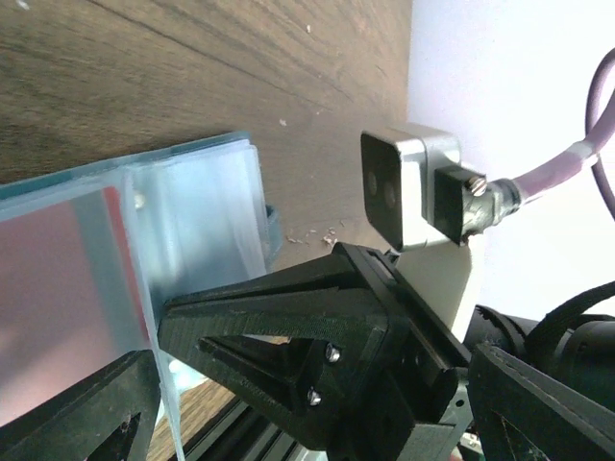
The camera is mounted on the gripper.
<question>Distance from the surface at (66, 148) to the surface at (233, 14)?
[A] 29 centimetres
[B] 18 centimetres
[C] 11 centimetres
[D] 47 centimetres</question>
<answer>[C]</answer>
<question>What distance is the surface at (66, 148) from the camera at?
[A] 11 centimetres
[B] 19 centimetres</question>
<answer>[A]</answer>
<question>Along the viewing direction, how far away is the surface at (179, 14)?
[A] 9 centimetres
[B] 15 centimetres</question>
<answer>[B]</answer>
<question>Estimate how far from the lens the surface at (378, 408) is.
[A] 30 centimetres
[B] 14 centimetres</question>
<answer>[B]</answer>
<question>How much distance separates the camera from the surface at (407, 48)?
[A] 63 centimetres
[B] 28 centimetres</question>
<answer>[A]</answer>
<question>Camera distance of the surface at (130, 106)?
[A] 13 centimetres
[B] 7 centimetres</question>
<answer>[A]</answer>
